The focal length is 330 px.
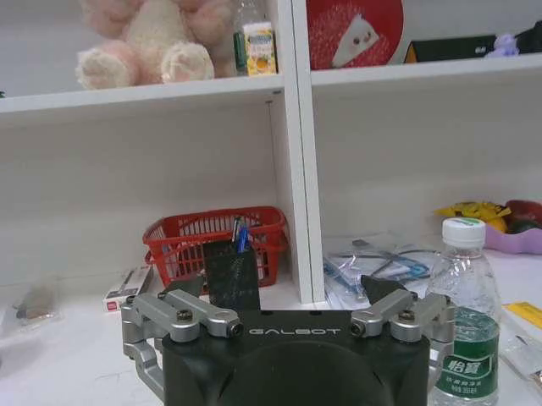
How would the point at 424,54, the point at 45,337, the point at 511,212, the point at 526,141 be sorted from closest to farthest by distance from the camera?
the point at 45,337, the point at 424,54, the point at 511,212, the point at 526,141

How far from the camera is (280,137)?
0.563 m

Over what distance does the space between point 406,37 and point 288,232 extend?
477 millimetres

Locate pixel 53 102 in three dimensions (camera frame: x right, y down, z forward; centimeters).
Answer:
(-28.0, -13.6, 43.2)

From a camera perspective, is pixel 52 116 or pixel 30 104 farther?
pixel 52 116

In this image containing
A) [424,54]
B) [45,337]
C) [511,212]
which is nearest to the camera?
[45,337]

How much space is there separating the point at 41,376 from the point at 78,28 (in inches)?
23.58

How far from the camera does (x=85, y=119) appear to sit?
2.027 ft

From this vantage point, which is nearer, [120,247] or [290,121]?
[290,121]

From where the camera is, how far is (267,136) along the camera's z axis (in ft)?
2.292

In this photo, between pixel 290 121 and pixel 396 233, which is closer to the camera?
pixel 290 121

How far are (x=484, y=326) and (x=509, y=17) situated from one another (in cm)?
72.7

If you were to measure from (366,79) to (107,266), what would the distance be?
0.633m

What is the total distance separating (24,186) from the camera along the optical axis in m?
0.676

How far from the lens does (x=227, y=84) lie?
44.6cm

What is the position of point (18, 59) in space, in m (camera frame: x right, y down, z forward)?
(-0.475, -0.281, 0.629)

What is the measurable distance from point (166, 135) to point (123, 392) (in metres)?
0.473

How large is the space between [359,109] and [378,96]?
1.89 inches

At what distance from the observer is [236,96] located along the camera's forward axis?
50.9 centimetres

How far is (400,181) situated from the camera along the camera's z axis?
745mm

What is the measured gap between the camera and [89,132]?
665 millimetres

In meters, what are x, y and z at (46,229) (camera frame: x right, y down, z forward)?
(-0.467, 0.050, 0.697)

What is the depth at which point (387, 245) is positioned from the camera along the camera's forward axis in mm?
652
